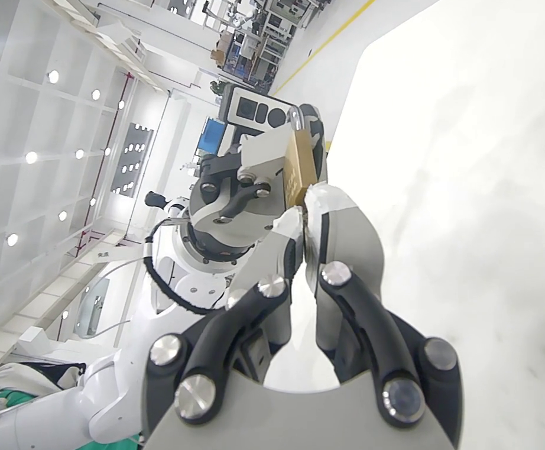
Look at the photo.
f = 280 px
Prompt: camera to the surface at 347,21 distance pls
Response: It's 3.17 m away.

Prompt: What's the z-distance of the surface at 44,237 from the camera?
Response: The surface at 44,237 sits about 6.40 m away.

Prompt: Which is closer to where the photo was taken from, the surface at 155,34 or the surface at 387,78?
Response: The surface at 387,78 is the nearer one.

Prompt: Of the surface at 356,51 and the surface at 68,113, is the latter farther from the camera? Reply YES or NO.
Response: YES

